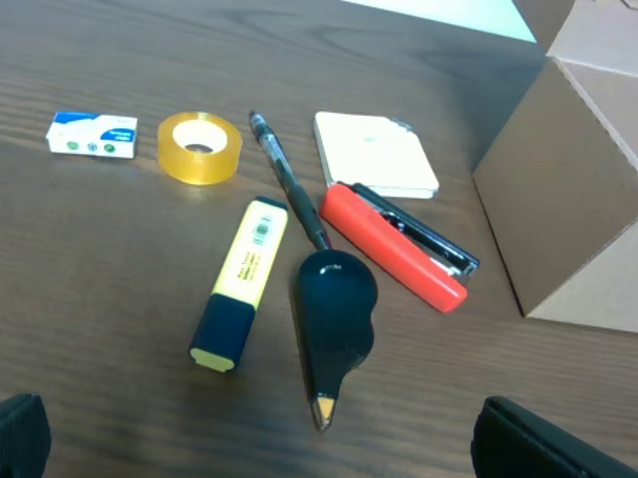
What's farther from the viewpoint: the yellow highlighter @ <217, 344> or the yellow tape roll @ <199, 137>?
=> The yellow tape roll.
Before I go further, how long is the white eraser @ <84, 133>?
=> 53 millimeters.
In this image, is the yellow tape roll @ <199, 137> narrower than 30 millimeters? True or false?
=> False.
